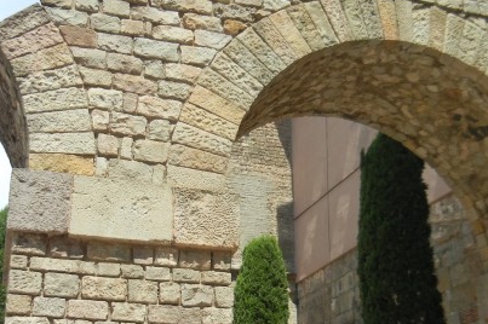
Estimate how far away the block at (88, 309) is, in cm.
569.7
